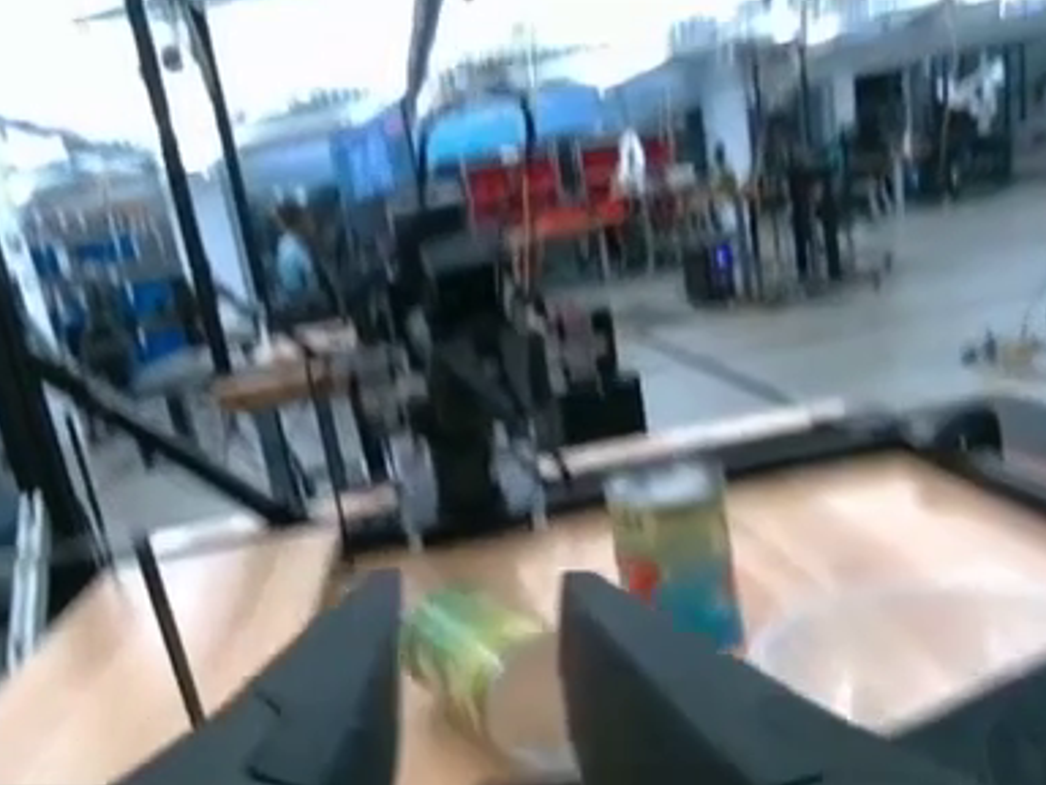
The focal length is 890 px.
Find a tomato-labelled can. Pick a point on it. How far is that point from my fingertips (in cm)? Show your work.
Where the fingertips would meet: at (492, 618), depth ≈ 10.9 cm
Tomato-labelled can: at (663, 497), depth ≈ 47.7 cm
Ahead = object depth - fingertip depth = 47.7 - 10.9 = 36.8 cm
Right of the fingertips ≈ 12.8 cm
Down from the fingertips ≈ -0.3 cm
Distance = sqrt(ahead^2 + right^2 + down^2) = sqrt(36.8^2 + 12.8^2 + (-0.3)^2) = 39.0 cm
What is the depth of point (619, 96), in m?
5.156
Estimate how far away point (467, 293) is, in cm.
59.3
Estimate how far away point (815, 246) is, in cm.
529.0
